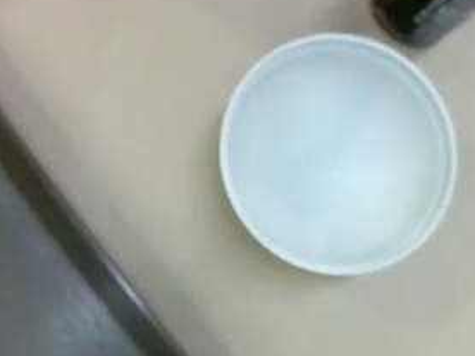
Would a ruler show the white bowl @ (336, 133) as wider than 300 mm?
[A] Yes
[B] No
[B] No
